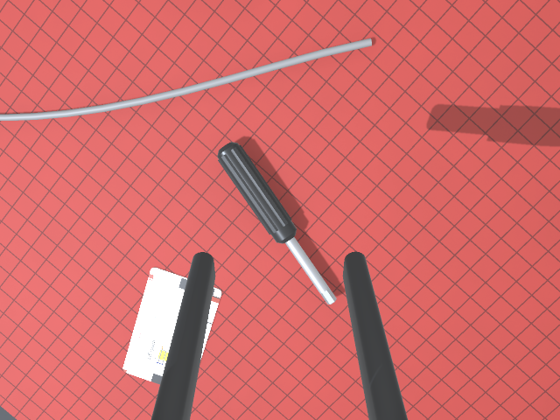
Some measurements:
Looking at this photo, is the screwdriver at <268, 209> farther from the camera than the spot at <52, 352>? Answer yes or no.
no

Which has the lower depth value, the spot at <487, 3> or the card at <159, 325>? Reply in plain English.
That would be the spot at <487, 3>.

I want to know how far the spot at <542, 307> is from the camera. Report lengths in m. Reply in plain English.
0.302 m.

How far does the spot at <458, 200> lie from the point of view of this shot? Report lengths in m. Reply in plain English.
Close to 0.297 m.

